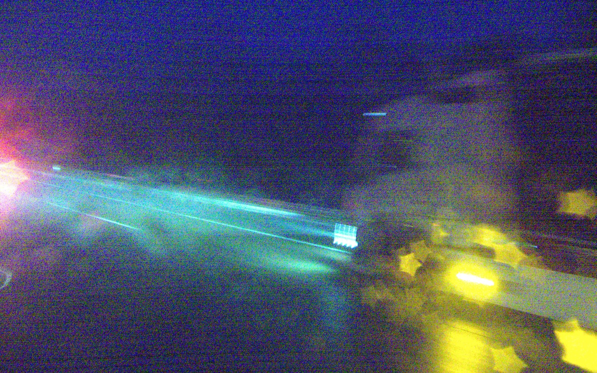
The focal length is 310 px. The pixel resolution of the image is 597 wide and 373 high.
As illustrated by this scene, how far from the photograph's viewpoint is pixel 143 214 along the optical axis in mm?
12181

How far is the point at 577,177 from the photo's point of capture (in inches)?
169

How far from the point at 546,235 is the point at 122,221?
10.2 m

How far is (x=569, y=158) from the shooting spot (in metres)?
4.43

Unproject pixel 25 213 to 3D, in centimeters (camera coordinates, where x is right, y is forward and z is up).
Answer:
(-775, 868, -50)

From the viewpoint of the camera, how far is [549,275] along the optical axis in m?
4.44

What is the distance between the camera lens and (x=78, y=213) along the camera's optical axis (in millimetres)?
10278

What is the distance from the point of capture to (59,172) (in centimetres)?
2776

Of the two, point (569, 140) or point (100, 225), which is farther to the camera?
point (100, 225)

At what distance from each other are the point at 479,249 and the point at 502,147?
1.62 m

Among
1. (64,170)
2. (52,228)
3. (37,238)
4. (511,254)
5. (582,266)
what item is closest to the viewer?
(511,254)

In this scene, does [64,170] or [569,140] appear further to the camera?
[64,170]

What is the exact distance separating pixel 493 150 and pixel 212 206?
48.8 feet

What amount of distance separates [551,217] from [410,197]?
209 centimetres

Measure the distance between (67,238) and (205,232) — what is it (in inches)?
141

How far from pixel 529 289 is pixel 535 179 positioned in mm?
1588

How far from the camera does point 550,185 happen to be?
4.99 metres

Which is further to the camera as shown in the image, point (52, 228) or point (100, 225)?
point (100, 225)

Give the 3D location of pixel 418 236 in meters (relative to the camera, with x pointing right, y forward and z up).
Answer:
(2.09, 5.40, -0.71)

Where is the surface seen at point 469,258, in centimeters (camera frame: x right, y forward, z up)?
(285, 514, -102)

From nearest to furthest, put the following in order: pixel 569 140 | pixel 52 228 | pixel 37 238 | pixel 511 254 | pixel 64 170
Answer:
pixel 569 140 → pixel 511 254 → pixel 37 238 → pixel 52 228 → pixel 64 170

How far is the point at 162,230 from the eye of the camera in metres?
8.94

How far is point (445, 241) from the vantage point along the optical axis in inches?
216
